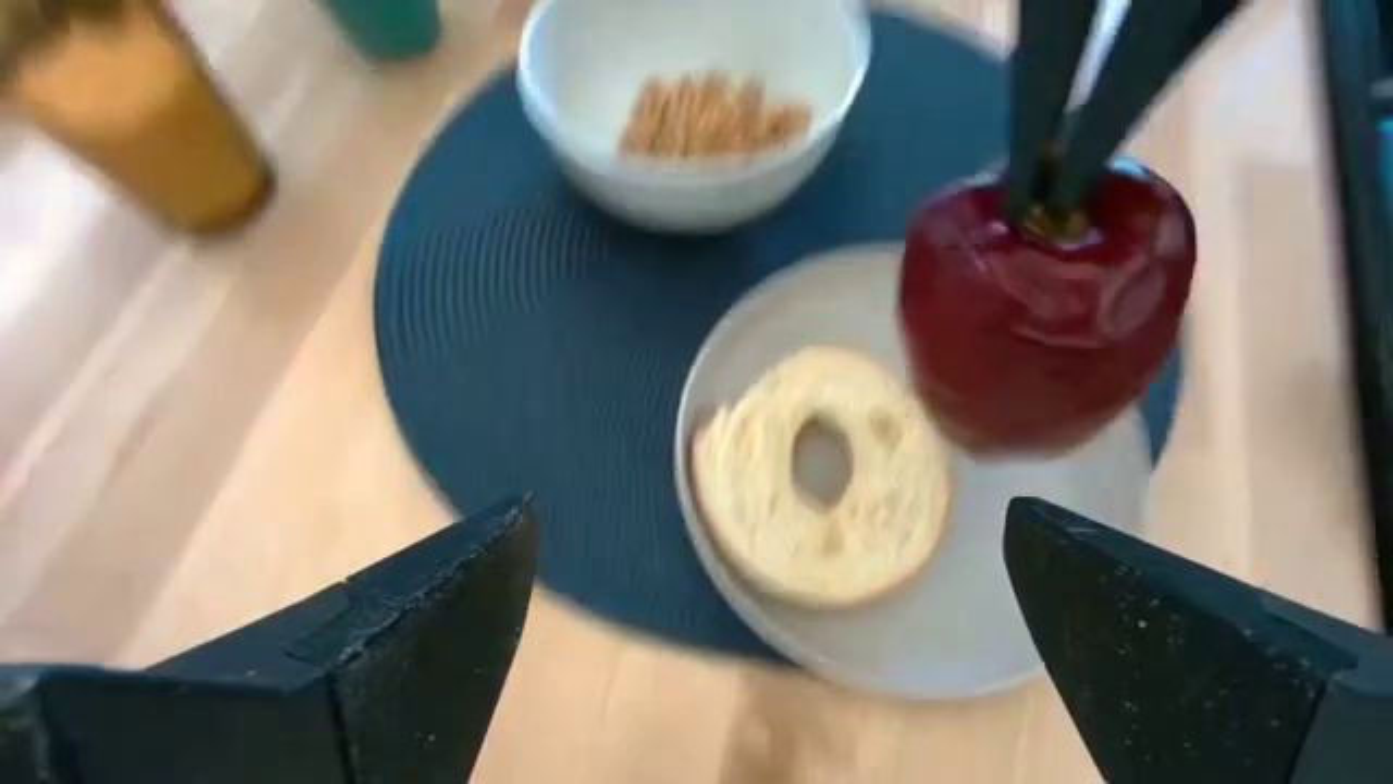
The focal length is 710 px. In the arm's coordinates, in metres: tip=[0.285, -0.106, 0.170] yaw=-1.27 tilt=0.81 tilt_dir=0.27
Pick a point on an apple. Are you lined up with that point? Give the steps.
Apple: at (1052, 303)
Going straight down, the gripper lands at: (716, 657)
Offset right in the image ~ 0.072 m
Offset up in the image ~ 0.059 m
Image right, in the arm's axes = (cos(yaw), sin(yaw)) = (cos(-1.27), sin(-1.27)) = (0.296, -0.955)
Image up, in the arm's axes = (-sin(yaw), cos(yaw)) = (0.955, 0.296)
Move = offset right * image right + offset up * image up = 0.072 * (0.296, -0.955) + 0.059 * (0.955, 0.296) = (0.078, -0.051) m
Target = tip + move = (0.285, -0.106) + (0.078, -0.051) = (0.363, -0.157) m
Distance to move = sqrt(0.078**2 + (-0.051)**2) = 0.093 m
Lined up (within 0.02 m)? 0.093 >= 0.02, so no
